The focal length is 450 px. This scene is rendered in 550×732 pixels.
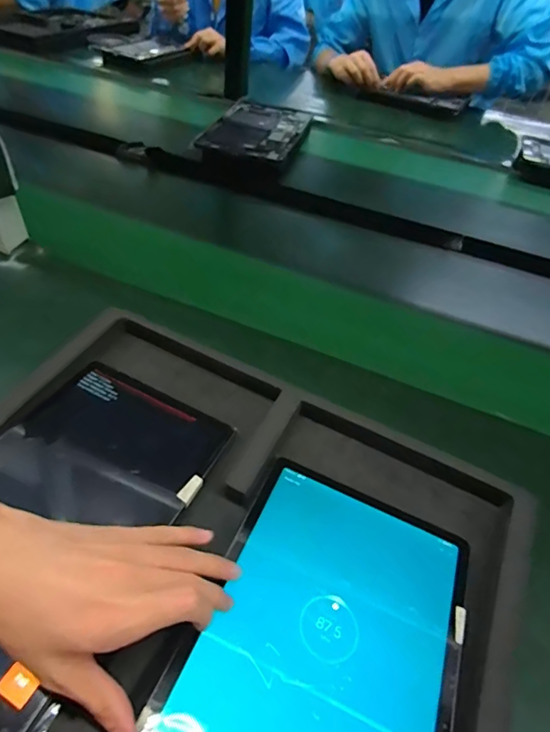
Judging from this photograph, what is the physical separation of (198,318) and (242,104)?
2.026 ft

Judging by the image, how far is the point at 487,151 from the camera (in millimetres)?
1122

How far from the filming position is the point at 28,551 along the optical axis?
23.8 centimetres

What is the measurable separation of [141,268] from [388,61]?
1.009 m

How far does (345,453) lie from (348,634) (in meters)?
0.143

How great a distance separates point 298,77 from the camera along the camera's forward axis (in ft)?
4.343

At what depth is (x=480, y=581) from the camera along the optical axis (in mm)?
343

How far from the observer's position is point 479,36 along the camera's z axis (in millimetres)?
1100

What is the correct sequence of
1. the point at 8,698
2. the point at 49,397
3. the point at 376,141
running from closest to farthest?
the point at 8,698 < the point at 49,397 < the point at 376,141

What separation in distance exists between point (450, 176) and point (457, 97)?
28.4 cm

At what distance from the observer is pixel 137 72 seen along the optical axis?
114.0 centimetres

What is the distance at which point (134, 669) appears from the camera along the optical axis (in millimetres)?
278

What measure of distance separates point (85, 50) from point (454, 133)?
3.131ft

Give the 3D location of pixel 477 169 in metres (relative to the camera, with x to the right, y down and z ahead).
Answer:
(0.409, -0.401, 0.929)

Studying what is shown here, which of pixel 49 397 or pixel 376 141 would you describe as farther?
pixel 376 141

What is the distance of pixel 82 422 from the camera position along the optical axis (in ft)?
2.509

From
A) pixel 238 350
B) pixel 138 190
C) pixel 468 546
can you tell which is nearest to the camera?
pixel 468 546

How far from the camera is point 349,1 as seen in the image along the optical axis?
116.6cm

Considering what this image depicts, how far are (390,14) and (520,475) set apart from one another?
48.94 inches

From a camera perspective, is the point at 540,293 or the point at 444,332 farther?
the point at 540,293

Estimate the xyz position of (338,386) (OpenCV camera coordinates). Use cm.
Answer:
(6.6, 2.2, 48.4)

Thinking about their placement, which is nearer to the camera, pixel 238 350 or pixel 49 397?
pixel 49 397

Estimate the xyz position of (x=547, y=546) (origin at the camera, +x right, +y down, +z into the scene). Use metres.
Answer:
(0.234, 0.155, 0.408)
